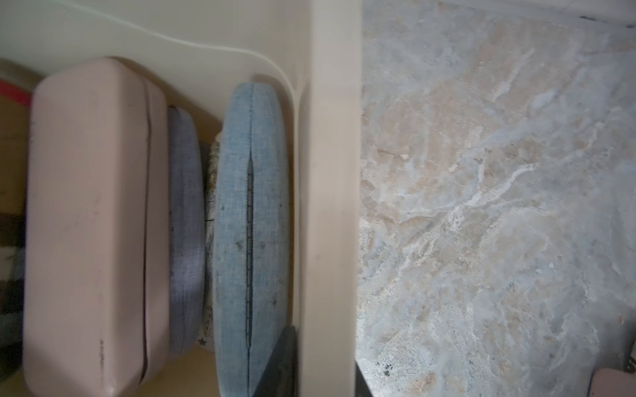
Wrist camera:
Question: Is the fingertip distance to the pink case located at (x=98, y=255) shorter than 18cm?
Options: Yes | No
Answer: Yes

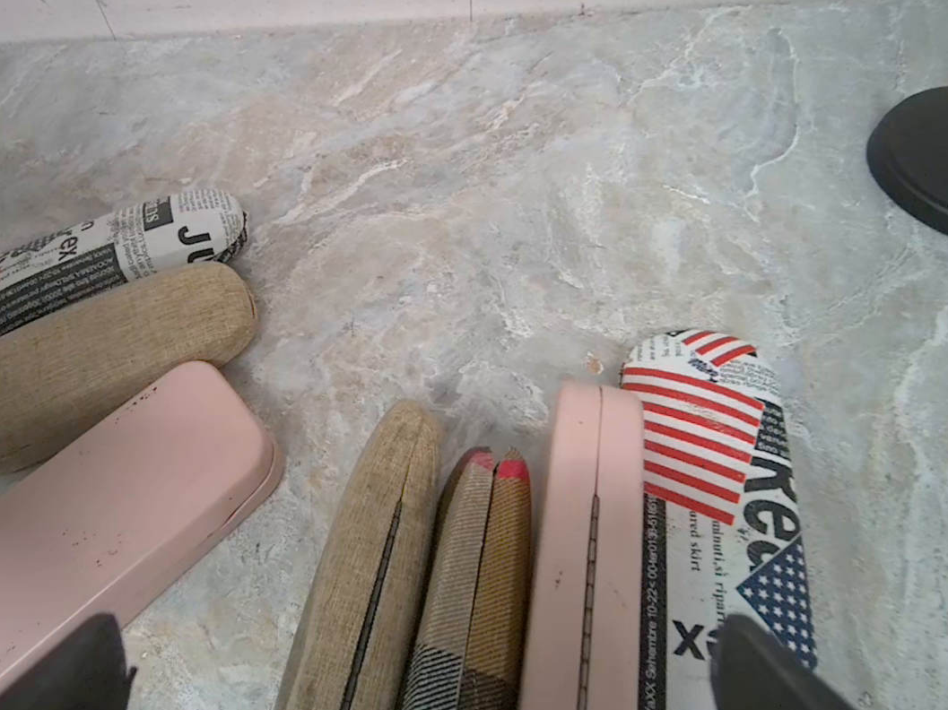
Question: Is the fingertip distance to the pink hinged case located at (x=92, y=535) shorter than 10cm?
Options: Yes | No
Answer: No

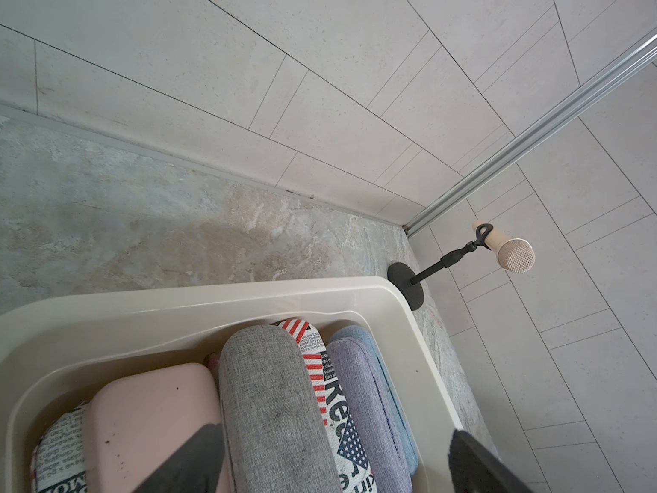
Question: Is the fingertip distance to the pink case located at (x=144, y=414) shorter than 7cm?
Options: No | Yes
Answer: No

